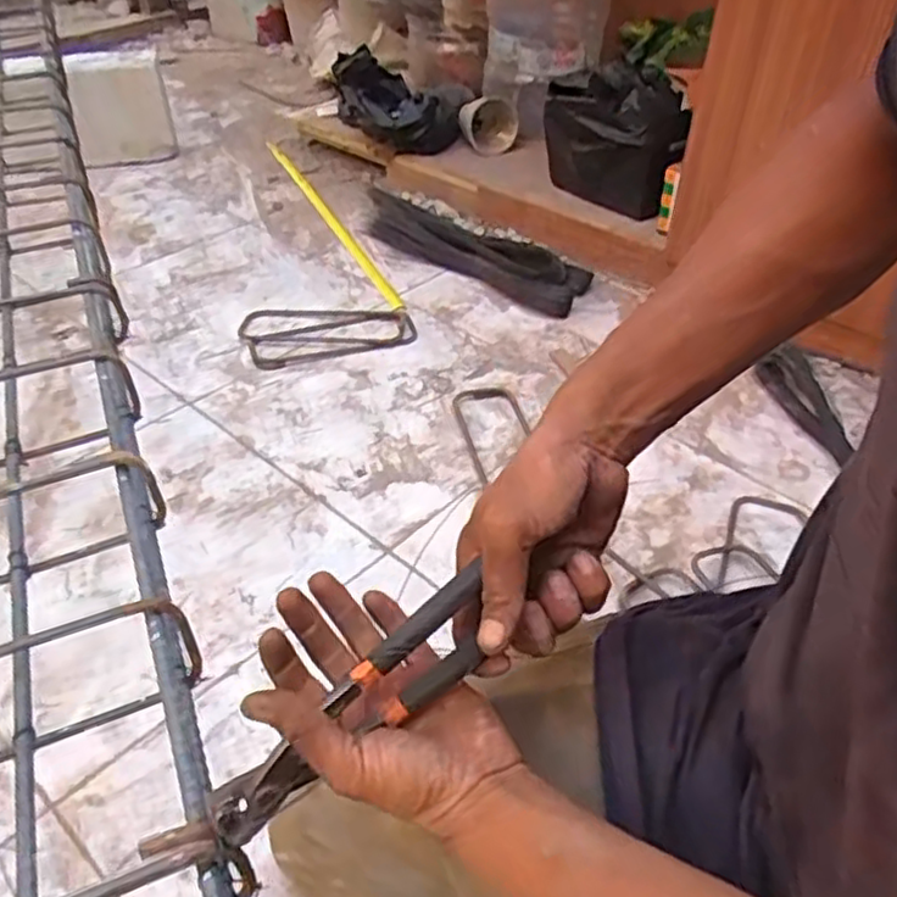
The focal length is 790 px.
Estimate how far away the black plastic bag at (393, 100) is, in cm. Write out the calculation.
Edge pixels: (331, 79), (460, 132)
True span ≈ 29.4 cm
Span in pixels = √((460 − 331)² + (132 − 79)²) = 139 px
Distance = focal length × true span ÷ span in pixels = 790 × 29.4 ÷ 139 = 167.1 cm
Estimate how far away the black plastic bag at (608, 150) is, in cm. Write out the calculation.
Edge pixels: (620, 59), (620, 215)
True span ≈ 27.6 cm
Span in pixels = 215 − 59 = 156 px
Distance = focal length × true span ÷ span in pixels = 790 × 27.6 ÷ 156 = 139.8 cm
